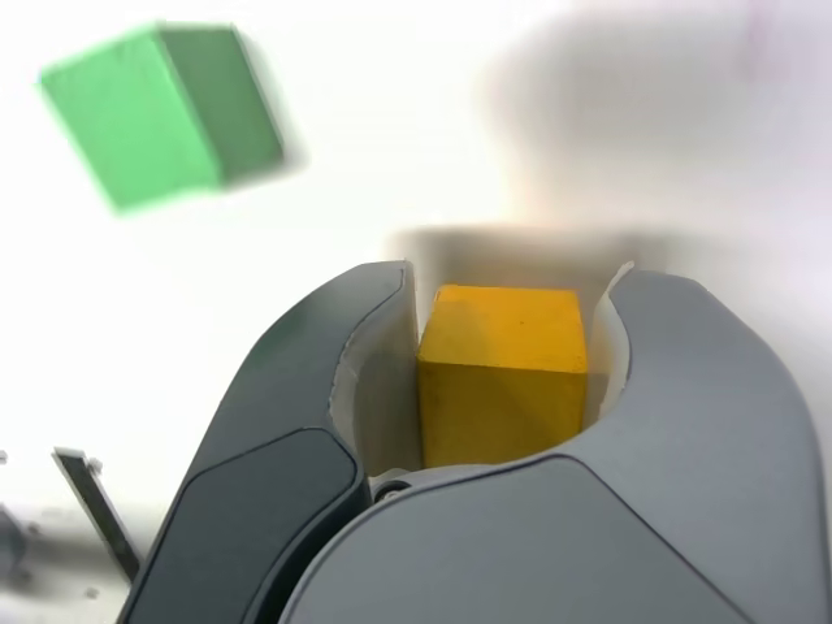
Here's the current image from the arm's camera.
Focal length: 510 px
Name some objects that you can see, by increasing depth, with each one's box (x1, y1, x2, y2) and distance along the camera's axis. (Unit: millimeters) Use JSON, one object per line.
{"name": "green cube", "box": [40, 25, 283, 209], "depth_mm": 127}
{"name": "black metal strip", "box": [53, 448, 140, 582], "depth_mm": 283}

